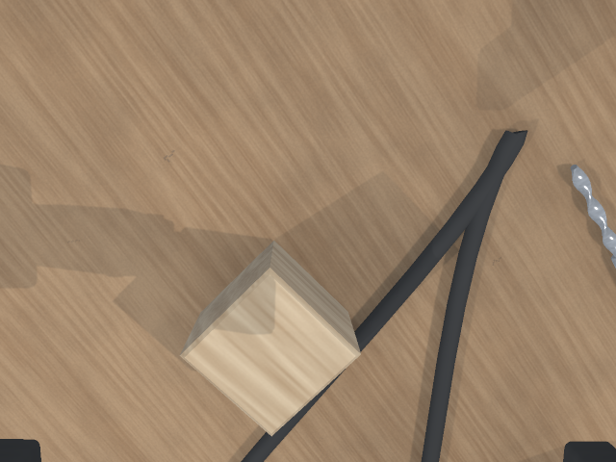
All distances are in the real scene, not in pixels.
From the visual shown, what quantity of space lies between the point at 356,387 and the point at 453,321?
48 mm

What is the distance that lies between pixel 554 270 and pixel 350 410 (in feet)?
0.323

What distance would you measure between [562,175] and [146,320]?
16.8cm

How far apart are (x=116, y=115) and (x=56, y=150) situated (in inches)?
1.02

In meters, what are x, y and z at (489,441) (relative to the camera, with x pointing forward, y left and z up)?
(0.213, -0.076, -0.088)

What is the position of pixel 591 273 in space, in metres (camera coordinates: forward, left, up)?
(0.200, -0.111, -0.017)

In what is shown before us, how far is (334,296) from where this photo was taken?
0.651ft

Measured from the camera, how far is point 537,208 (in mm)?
194

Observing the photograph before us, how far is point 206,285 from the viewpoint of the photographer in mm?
196

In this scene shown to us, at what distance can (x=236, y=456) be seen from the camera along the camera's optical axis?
0.693ft

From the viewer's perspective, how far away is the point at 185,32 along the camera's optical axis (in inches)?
6.97

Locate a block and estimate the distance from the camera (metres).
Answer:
(271, 340), 0.158 metres

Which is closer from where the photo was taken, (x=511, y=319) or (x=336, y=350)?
(x=336, y=350)

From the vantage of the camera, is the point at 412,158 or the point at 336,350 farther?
the point at 412,158

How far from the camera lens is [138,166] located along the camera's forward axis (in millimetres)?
186

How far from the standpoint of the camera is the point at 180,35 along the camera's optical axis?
0.581 ft

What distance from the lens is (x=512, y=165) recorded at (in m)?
0.190
